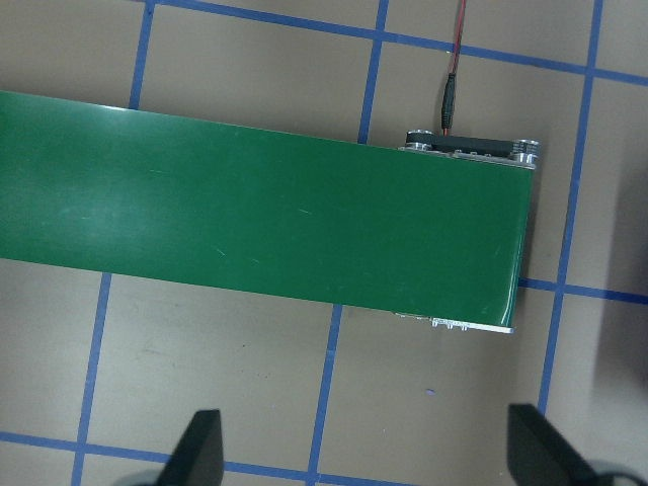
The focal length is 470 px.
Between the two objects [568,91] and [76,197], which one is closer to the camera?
[76,197]

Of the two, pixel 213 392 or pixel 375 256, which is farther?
pixel 213 392

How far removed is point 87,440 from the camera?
48.5 centimetres

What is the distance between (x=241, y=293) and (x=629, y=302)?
42.2 cm

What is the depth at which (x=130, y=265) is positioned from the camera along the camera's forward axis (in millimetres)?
415

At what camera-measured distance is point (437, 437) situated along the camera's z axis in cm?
50.3

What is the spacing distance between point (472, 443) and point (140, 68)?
53.0 centimetres

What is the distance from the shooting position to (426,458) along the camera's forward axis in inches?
19.78

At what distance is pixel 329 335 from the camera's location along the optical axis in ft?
1.627

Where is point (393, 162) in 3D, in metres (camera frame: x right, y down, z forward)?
(0.059, -0.072, 0.425)

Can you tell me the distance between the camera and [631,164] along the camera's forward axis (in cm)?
51.0

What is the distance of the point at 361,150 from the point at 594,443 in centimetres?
41.2

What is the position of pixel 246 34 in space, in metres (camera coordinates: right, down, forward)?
(-0.085, -0.216, 0.488)

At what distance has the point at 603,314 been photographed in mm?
510

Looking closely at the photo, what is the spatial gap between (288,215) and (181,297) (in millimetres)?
157

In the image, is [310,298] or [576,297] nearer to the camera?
[310,298]

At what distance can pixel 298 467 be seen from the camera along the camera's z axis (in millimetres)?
496

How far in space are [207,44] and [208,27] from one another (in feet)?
0.055

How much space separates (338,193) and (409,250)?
0.271ft

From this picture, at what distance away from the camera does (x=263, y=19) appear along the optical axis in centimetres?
48.9

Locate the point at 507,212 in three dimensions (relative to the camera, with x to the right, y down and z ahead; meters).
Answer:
(0.165, -0.028, 0.431)
